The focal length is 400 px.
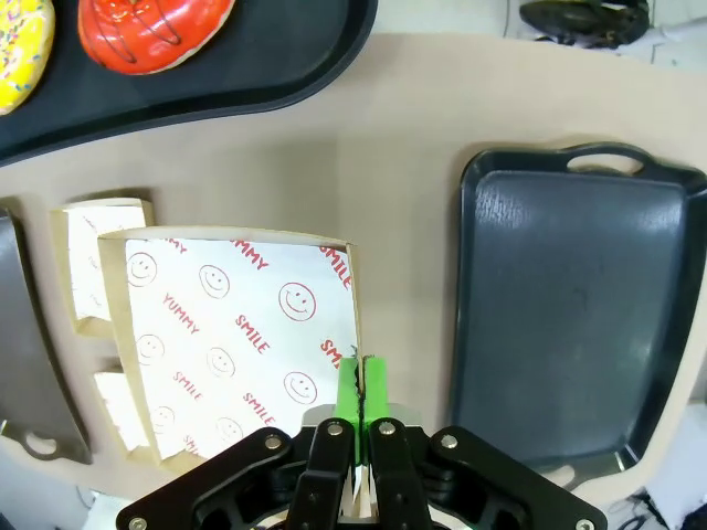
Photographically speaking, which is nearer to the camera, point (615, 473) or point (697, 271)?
point (697, 271)

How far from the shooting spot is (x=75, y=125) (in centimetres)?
32.5

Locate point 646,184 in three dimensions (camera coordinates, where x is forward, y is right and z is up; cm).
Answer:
(31.5, 28.8, 8.8)

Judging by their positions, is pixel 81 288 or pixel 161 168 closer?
pixel 161 168

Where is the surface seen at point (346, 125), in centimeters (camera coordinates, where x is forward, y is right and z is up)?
(32.2, -0.7, 12.5)

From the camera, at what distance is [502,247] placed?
344mm

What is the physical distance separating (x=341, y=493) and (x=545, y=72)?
0.357m

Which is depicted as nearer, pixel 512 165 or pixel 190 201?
pixel 512 165

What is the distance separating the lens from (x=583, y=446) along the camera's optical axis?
0.420 meters

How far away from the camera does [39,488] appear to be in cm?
72.9

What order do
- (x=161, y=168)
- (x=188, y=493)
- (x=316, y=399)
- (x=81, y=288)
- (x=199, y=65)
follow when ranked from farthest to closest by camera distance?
(x=81, y=288) > (x=161, y=168) > (x=199, y=65) > (x=316, y=399) > (x=188, y=493)

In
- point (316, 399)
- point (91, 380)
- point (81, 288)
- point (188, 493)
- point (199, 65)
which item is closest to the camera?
point (188, 493)

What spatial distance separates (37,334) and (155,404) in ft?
1.292

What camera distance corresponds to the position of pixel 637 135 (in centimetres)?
30.4

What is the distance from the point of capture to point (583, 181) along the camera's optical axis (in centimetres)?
32.0

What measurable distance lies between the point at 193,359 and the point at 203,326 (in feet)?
0.062

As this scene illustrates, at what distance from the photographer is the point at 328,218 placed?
13.72 inches

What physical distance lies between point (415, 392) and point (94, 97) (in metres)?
0.452

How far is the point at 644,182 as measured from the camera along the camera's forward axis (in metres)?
0.314

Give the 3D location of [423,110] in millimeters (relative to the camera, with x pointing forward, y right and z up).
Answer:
(315, 58, 137)

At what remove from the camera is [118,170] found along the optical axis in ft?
1.121

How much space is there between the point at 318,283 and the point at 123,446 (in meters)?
0.473

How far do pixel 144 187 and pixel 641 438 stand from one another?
655 millimetres
